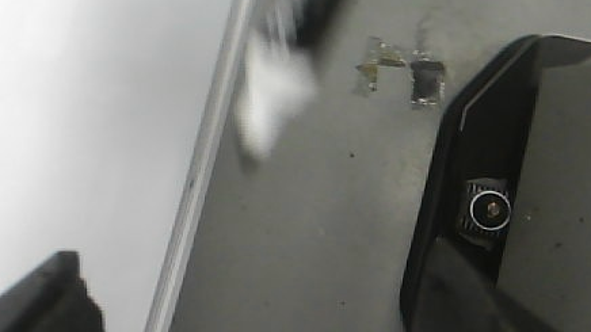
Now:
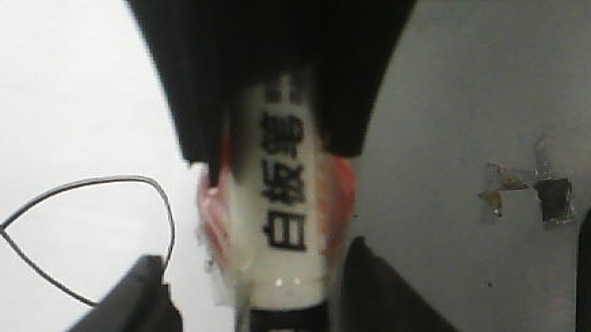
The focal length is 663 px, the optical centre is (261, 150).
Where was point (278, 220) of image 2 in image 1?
moved
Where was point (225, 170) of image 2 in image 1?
moved
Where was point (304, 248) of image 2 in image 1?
moved
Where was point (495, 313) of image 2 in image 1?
[351, 183]
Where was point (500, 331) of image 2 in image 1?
[353, 199]
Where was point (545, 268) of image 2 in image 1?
[405, 146]
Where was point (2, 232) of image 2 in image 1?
out of view
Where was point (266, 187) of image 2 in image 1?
moved
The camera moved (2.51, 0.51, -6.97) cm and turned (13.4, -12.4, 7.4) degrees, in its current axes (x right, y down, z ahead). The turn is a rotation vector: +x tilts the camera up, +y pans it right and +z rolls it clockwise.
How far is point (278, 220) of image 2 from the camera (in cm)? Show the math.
Same point in image 1: it moved, so can't triangulate
Estimated depth ≈ 9.9 cm
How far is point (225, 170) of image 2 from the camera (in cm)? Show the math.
Same point in image 1: it moved, so can't triangulate
Estimated depth ≈ 10.1 cm
